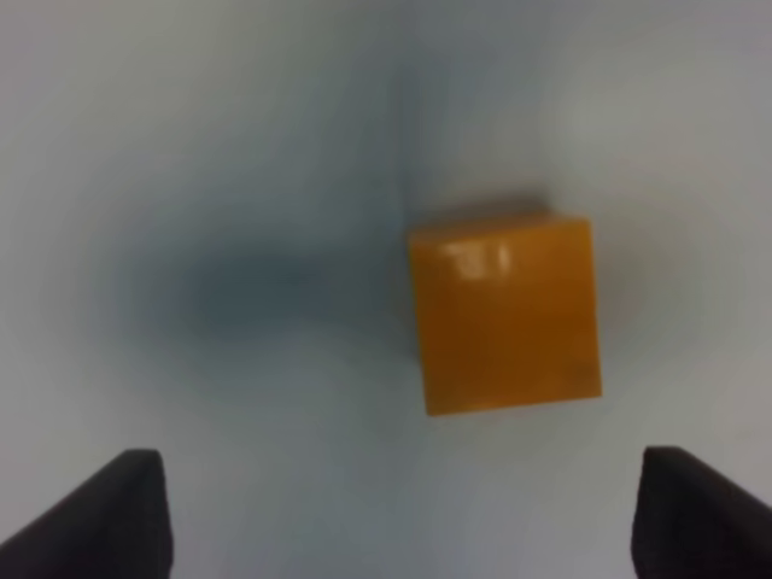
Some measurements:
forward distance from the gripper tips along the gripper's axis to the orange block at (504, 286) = 4.9 cm
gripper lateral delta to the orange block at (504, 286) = 2.2 cm to the right
